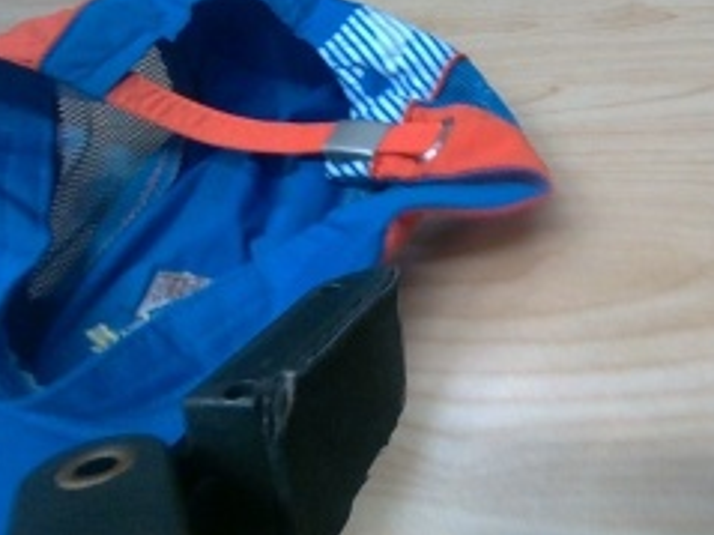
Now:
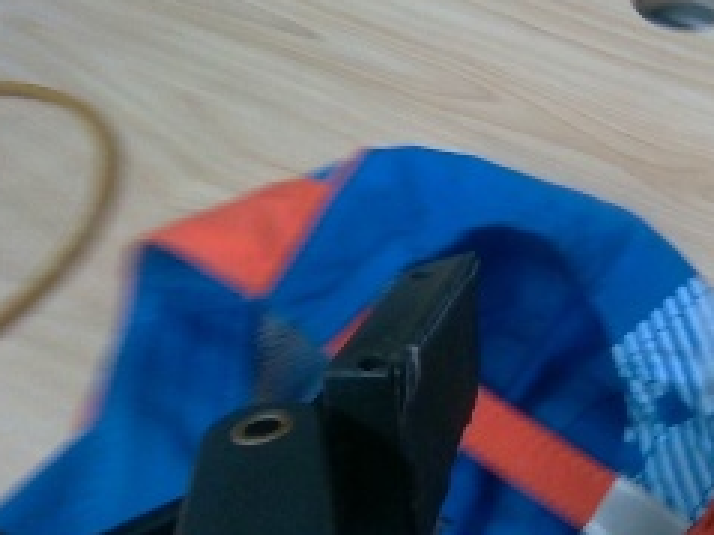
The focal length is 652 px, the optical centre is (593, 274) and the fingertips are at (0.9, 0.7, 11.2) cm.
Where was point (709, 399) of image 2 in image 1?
[390, 61]
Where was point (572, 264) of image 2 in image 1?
[276, 10]
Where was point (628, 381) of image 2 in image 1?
[335, 68]
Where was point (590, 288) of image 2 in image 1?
[297, 26]
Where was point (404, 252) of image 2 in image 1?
[154, 38]
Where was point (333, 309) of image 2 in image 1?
[106, 73]
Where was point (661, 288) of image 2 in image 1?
[344, 13]
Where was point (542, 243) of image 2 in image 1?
out of view
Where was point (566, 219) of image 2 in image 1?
out of view
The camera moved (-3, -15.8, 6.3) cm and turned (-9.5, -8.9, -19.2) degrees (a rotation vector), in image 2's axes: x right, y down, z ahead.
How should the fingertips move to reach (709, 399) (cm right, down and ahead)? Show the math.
Match in image 1: (390, 61)
Lens distortion: small
With the camera's turn undone = (390, 61) rotated by (9.5, 8.9, 19.2) degrees = (586, -99)
Disparity in y = -99 − 399 = -498 px
Pixels from centre = -99 − 274 = -373 px
Depth = (focal length × move down − pixels from centre × move ahead) / disparity = (652 × (-15.8) − (-373) × 6.3) / (-498) = (-10301.6 − (-2349.9)) / (-498) = -7951.7 / (-498) = 16.0 cm
Right of the camera = (x − centre x) × depth / focal length = (709 − 593) × 16.0 / 652 = 2.8 cm
Down from the camera = (y − centre y) × depth / focal length = (399 − 274) × 16.0 / 652 = 3.1 cm
Offset = (right, down, depth) − fingertips = (2.8, 3.1, 16.0) − (0.9, 0.7, 11.2) = (1.9, 2.4, 4.8) cm
Between the fingers? no
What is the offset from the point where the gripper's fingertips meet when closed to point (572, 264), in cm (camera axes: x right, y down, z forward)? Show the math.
Match in image 1: (276, 10)
Lens distortion: small
With the camera's turn undone = (276, 10) rotated by (9.5, 8.9, 19.2) degrees = (492, -187)
Disparity in y = -187 − 264 = -451 px
Pixels from centre = -187 − 274 = -461 px
Depth = (focal length × move down − pixels from centre × move ahead) / disparity = (652 × (-15.8) − (-461) × 6.3) / (-451) = (-10301.6 − (-2904.3)) / (-451) = -7397.3 / (-451) = 16.4 cm
Right of the camera = (x − centre x) × depth / focal length = (572 − 593) × 16.4 / 652 = -0.5 cm
Down from the camera = (y − centre y) × depth / focal length = (264 − 274) × 16.4 / 652 = -0.3 cm
Offset = (right, down, depth) − fingertips = (-0.5, -0.3, 16.4) − (0.9, 0.7, 11.2) = (-1.4, -1.0, 5.2) cm
Between the fingers? no
